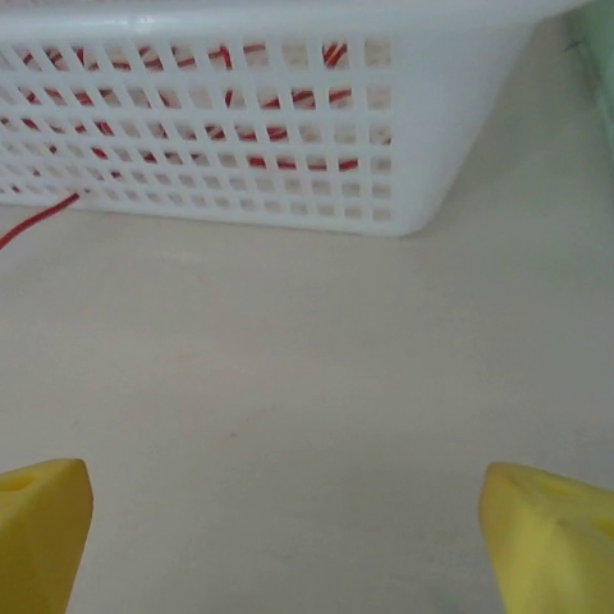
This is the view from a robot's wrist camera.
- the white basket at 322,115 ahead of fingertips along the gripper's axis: 0.081 metres
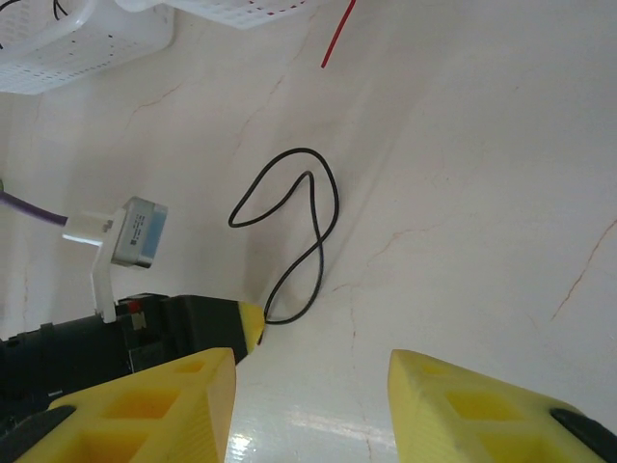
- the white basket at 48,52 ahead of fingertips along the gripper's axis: 0.316 metres
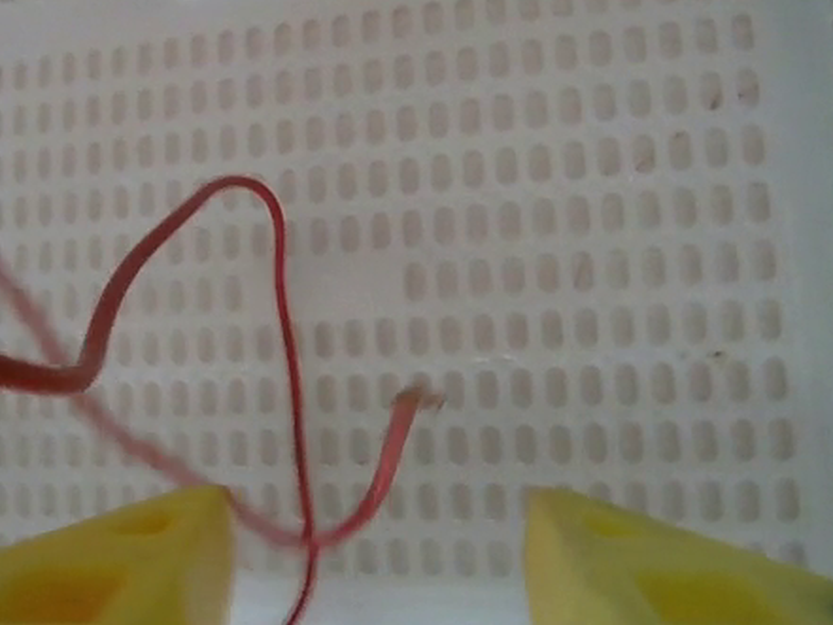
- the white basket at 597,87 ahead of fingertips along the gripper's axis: 0.140 metres
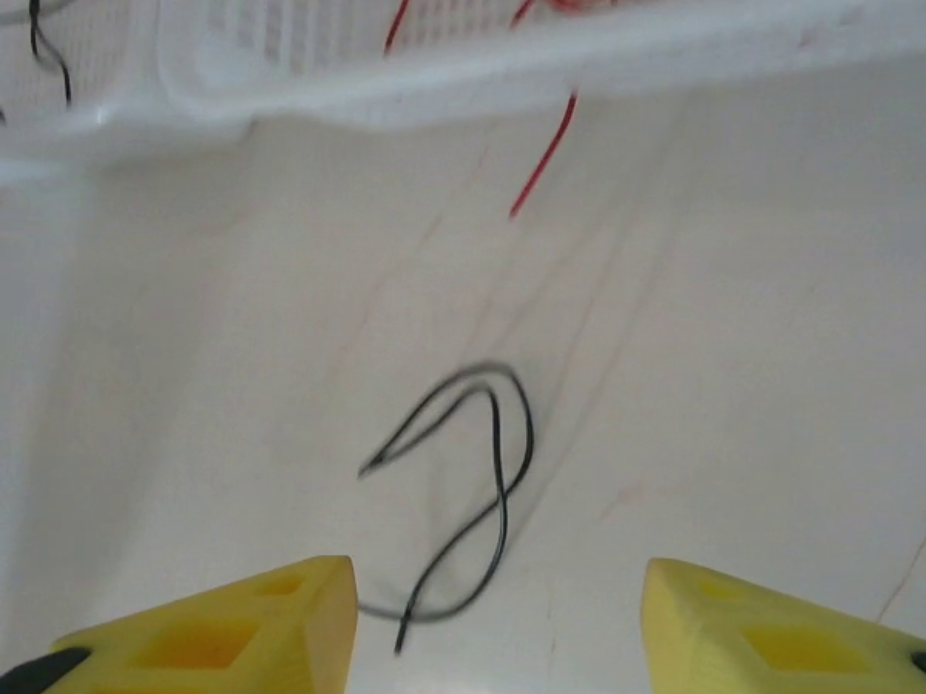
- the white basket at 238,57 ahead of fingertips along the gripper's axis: 0.234 metres
